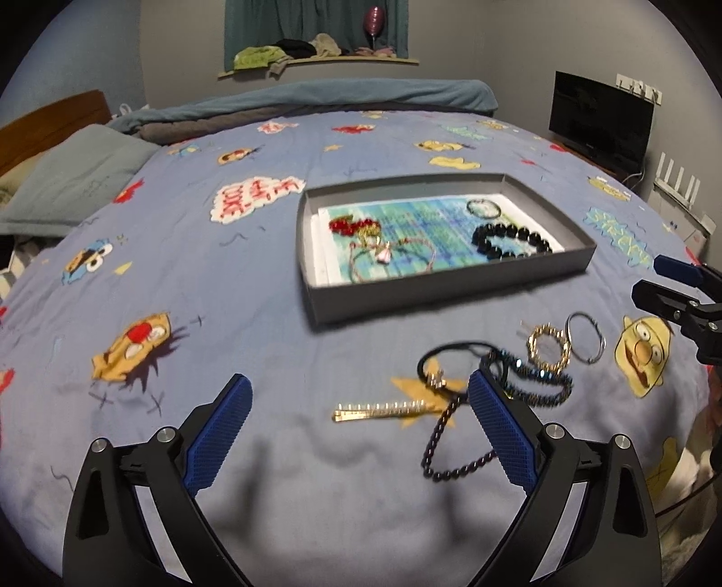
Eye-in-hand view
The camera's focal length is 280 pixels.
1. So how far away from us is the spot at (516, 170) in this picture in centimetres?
45.2 cm.
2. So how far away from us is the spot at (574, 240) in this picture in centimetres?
24.2 cm.
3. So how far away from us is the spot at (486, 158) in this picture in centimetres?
50.2 cm.
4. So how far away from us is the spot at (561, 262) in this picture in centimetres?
21.1 cm.
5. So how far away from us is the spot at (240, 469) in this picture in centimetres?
12.7 cm.
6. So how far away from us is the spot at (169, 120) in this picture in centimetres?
77.8 cm.
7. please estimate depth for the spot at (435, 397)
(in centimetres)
16.4 cm.
